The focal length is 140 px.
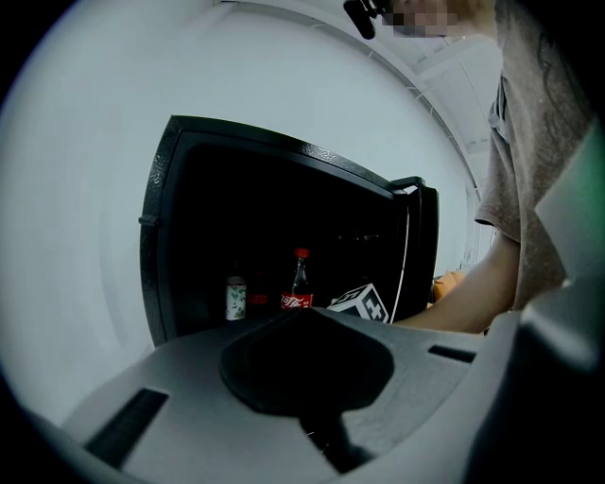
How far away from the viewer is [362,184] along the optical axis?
185mm

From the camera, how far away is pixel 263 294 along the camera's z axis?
0.392 meters

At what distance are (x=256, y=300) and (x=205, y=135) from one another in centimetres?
39.2

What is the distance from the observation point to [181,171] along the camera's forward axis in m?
0.100

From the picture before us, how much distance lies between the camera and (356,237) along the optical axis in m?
0.265

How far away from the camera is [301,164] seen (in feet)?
0.476

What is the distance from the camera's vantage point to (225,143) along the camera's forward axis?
0.112 meters

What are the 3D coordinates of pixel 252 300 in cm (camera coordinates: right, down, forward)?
(-14.4, 17.0, 38.1)

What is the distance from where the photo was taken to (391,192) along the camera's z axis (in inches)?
8.52

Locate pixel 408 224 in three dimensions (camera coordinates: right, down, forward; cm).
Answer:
(19.8, -3.1, 23.1)

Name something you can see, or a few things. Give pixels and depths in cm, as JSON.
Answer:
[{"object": "red can", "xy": [257, 303], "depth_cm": 38.7}, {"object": "pale label", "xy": [234, 297], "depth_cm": 35.4}]

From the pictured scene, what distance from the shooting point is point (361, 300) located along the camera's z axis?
0.591ft
